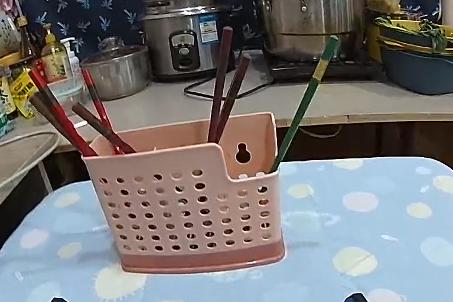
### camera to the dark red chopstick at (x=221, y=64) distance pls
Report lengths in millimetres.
275 millimetres

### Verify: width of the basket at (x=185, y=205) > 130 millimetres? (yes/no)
yes

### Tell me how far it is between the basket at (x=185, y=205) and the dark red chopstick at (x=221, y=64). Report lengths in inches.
5.4 inches

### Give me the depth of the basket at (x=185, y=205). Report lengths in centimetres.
34.9 centimetres

